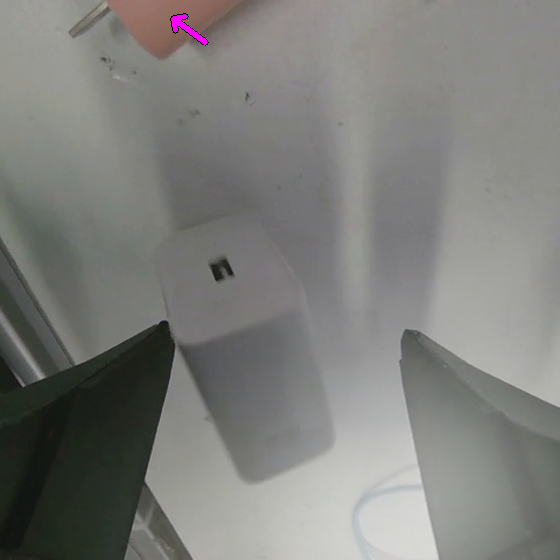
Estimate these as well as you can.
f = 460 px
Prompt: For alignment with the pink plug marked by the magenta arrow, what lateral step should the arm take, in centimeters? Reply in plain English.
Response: 2.1 cm left.

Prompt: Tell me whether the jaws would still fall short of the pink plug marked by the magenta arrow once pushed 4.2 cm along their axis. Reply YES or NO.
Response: NO

